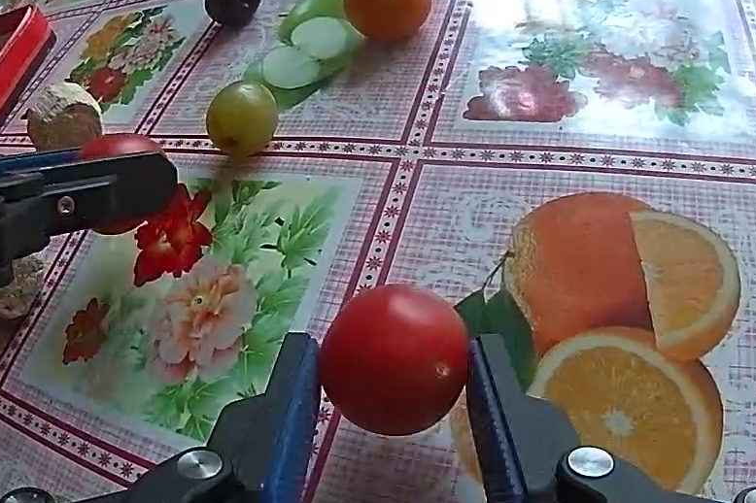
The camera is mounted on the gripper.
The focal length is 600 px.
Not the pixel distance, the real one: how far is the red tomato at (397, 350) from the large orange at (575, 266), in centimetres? 6.7
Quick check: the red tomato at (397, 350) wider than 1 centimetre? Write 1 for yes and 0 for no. 1
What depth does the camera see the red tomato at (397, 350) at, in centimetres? 10.9
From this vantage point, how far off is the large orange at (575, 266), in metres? 0.154
